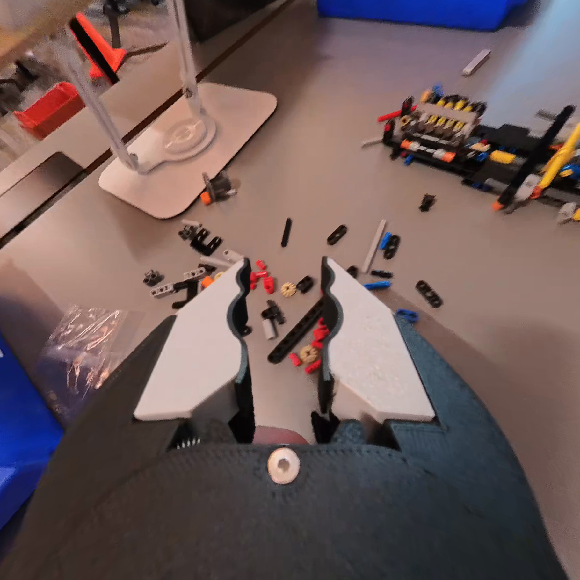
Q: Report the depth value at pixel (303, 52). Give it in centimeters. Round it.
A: ~38cm
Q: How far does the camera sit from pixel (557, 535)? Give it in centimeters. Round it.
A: ~14cm
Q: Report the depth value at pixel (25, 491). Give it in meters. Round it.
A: ~0.16m
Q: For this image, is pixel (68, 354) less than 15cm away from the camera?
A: no
